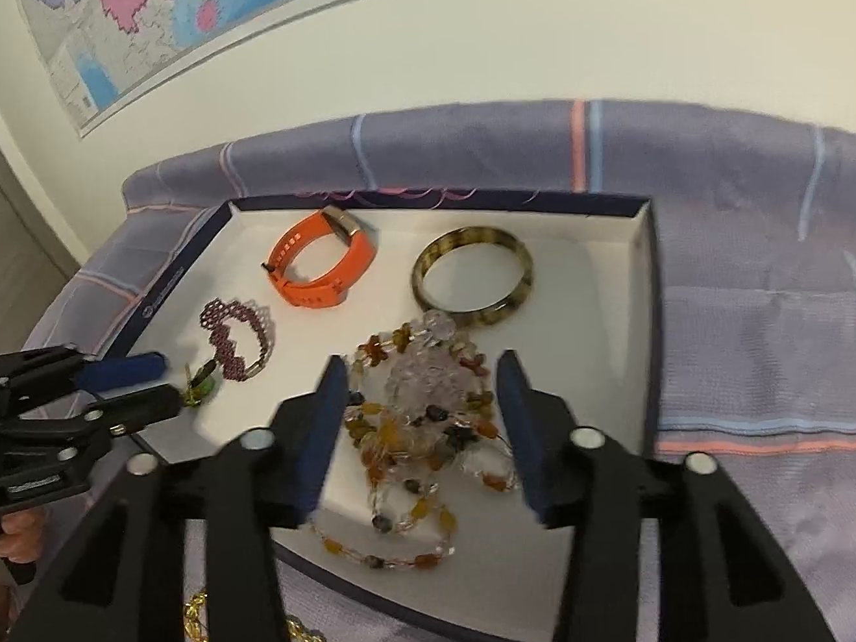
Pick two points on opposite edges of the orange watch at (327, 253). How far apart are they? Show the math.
Physical size: about 6.0 cm
Edge pixels: (283, 297), (359, 222)
Size in pixels = sqrt((359 - 283)^2 + (297 - 222)^2) = 107 px
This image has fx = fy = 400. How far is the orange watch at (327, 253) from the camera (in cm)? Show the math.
Depth = focal length * physical size / size in pixels = 400 * 6.0 / 107 = 22.4 cm
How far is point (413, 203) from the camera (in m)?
0.225
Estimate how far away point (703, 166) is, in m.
0.195
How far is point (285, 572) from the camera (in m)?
0.120
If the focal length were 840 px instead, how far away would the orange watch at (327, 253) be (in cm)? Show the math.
Depth = focal length * physical size / size in pixels = 840 * 6.0 / 107 = 47.1 cm
